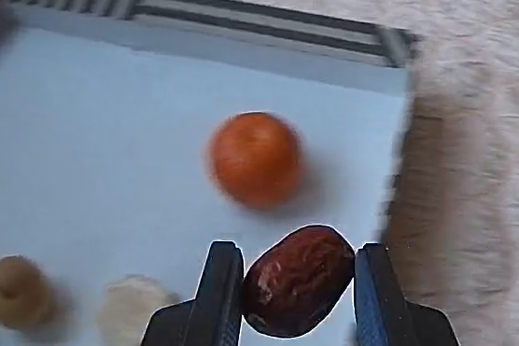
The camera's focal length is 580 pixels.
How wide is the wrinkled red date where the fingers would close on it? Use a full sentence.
The wrinkled red date is roughly 19 mm across.
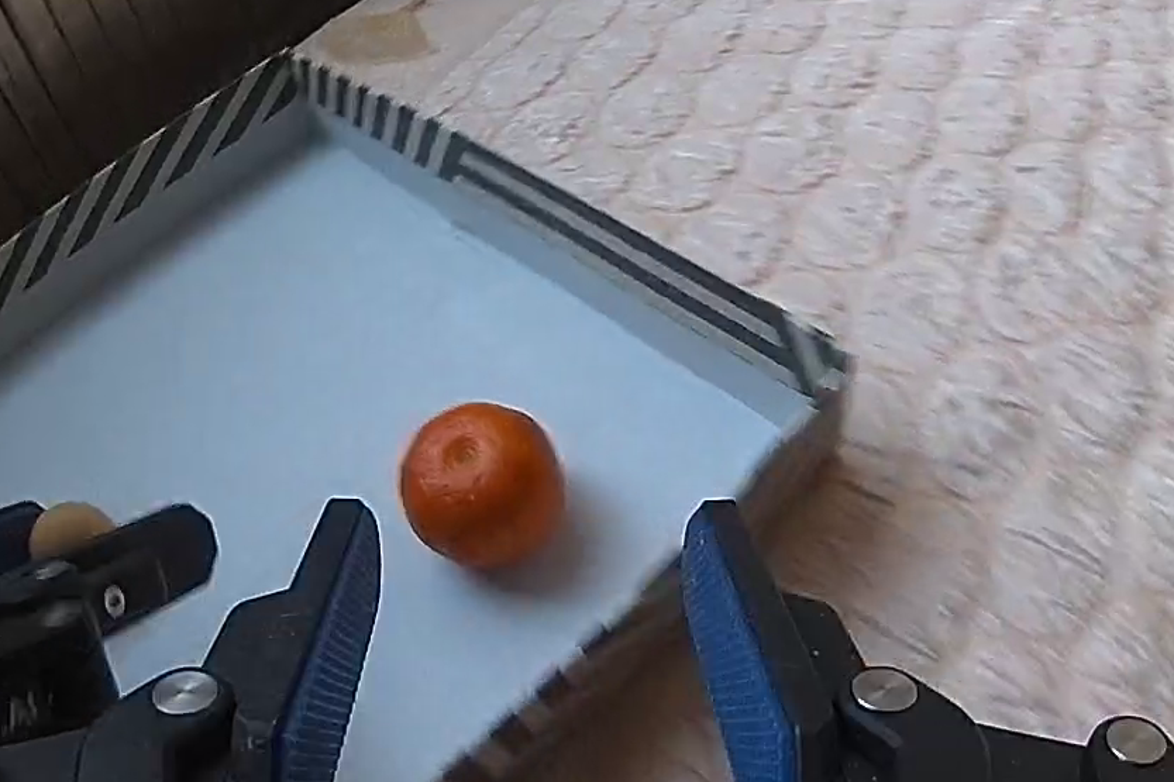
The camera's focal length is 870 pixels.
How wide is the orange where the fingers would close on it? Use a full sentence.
The orange is roughly 36 mm across.
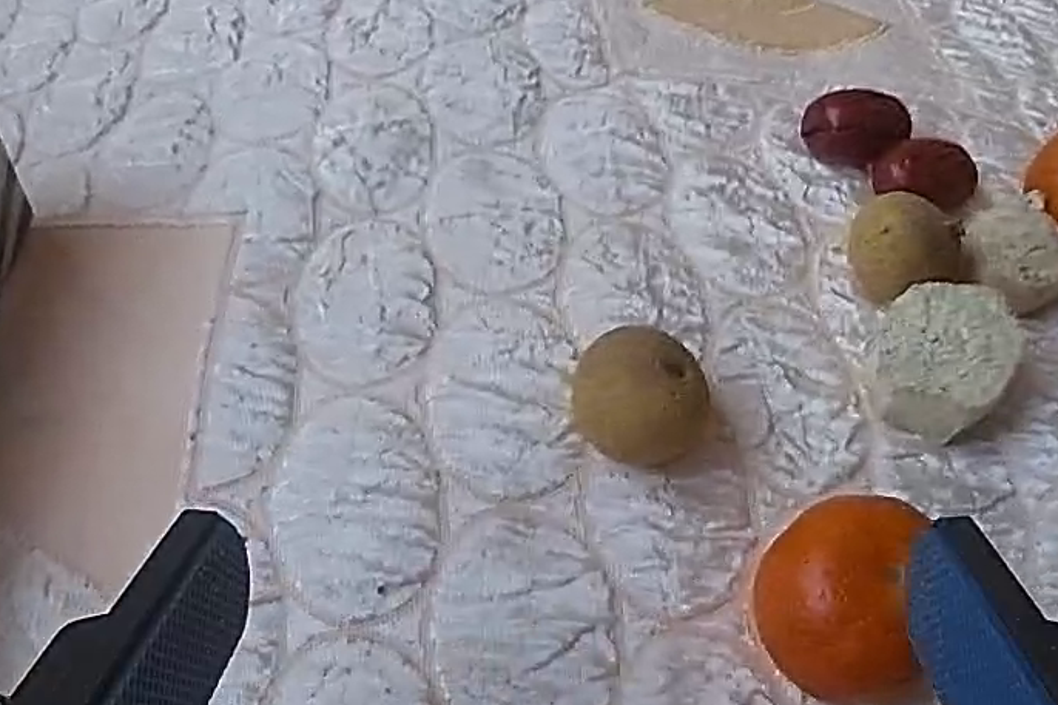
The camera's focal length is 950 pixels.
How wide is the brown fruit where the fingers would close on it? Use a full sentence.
The brown fruit is roughly 26 mm across.
